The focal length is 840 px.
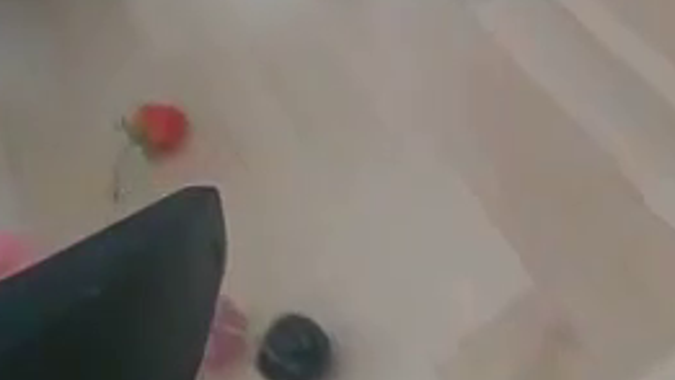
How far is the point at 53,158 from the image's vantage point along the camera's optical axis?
1.485 ft

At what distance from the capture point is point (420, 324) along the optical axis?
0.300 metres

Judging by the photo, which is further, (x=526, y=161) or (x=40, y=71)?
(x=40, y=71)

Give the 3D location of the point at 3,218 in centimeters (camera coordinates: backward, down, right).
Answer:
(-44.4, 1.3, -16.3)

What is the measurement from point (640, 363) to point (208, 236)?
191 mm

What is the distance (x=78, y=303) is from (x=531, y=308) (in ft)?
0.733

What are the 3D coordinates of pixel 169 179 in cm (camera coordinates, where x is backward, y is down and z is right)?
(-40.4, -0.6, -7.6)

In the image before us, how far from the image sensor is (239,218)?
0.370m

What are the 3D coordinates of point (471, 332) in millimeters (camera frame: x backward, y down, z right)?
(-288, 48, 46)

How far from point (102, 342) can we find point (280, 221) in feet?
0.907

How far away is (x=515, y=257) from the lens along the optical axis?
29.5 centimetres

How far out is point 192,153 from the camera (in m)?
0.407

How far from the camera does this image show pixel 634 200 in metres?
0.284

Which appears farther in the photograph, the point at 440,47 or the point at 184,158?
the point at 184,158

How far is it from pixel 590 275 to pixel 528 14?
13.3cm

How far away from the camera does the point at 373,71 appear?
382 millimetres

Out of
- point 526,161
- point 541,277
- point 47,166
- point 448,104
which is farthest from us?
point 47,166

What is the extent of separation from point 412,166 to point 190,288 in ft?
0.808

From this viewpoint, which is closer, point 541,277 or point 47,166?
point 541,277

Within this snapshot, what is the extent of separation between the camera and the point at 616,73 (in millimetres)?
317

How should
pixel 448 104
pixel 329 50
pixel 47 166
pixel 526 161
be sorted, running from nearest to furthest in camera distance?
pixel 526 161
pixel 448 104
pixel 329 50
pixel 47 166

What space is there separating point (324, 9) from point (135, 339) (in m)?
0.352

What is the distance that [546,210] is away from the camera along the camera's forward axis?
0.299m
